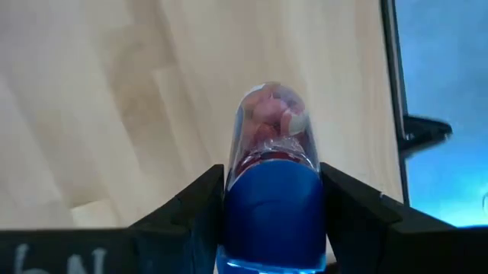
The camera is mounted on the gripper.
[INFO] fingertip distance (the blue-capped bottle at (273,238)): 0.035 metres
